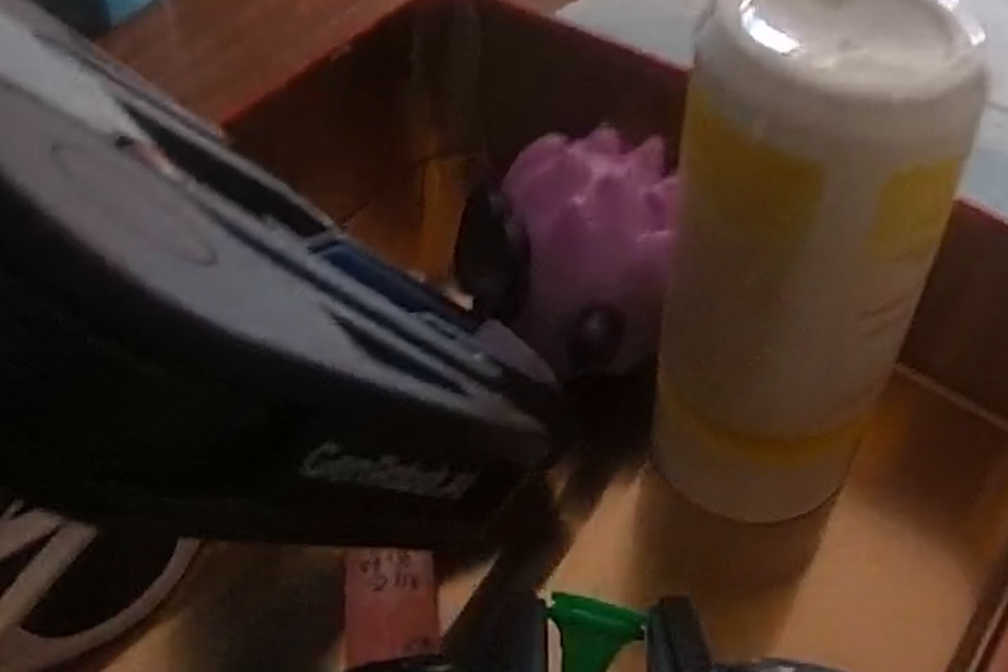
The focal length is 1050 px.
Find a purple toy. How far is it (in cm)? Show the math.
Position in the image: (595, 205)
Endpoints: (585, 137), (600, 373)
Apparent size = √((600 - 585)² + (373 - 137)²) = 236 px
Actual size ≈ 5.0 cm
Depth = focal length × actual size / apparent size = 1050 × 5.0 / 236 = 22.2 cm
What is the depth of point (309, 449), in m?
0.090
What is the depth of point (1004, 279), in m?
0.203
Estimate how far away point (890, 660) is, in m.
0.202
